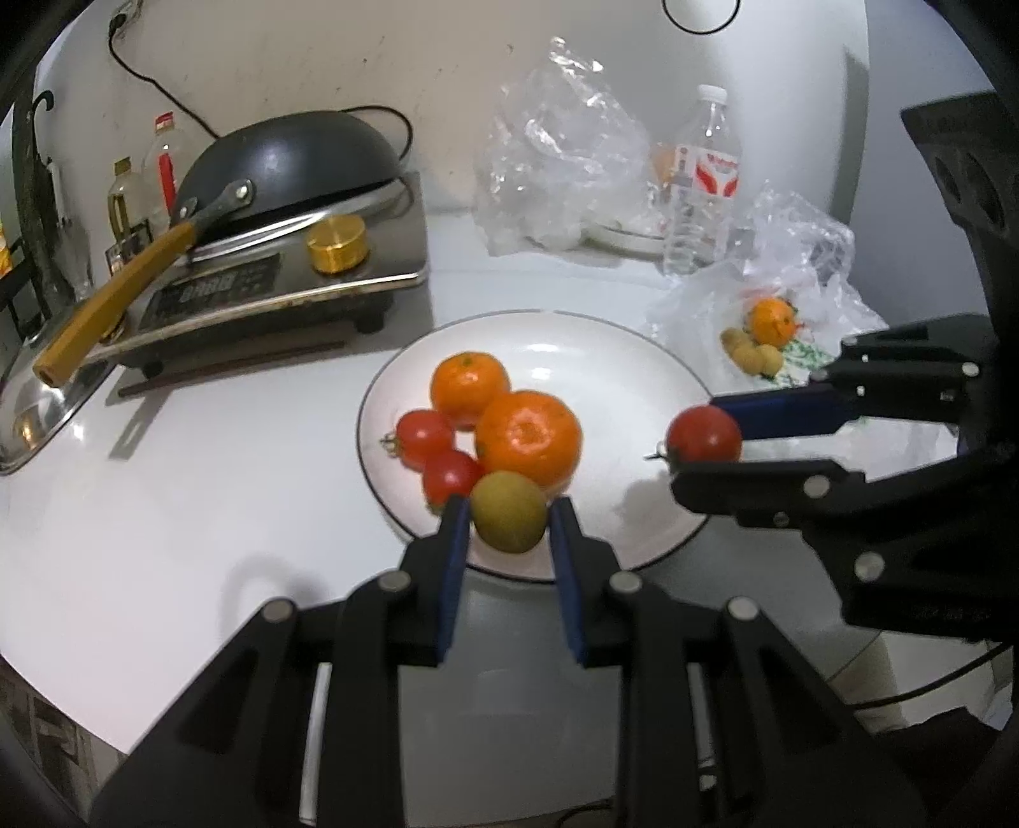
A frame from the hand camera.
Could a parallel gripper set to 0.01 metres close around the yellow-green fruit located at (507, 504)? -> No.
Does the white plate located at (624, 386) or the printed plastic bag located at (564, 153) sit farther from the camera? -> The printed plastic bag.
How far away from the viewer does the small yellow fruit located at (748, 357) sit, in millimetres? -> 237 millimetres.
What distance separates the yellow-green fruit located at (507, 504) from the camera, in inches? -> 4.4 inches.
